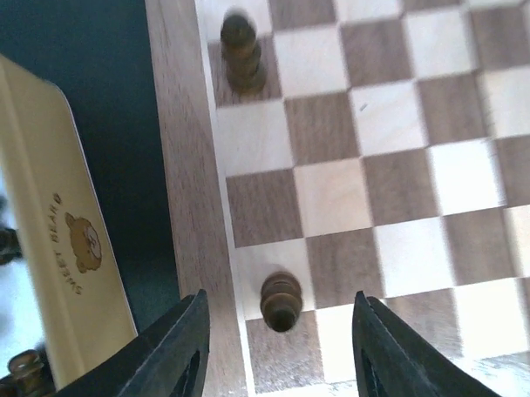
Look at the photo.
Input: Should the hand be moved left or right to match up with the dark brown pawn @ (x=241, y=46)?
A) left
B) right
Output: A) left
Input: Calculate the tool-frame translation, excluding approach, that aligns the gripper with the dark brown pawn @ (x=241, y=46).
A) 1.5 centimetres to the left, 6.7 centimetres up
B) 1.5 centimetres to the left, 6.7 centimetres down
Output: A) 1.5 centimetres to the left, 6.7 centimetres up
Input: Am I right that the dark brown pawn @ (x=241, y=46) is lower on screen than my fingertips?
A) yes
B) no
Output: B) no
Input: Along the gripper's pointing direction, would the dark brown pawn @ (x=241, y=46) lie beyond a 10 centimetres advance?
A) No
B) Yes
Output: A) No
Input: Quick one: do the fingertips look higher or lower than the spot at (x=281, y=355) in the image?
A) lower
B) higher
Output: B) higher
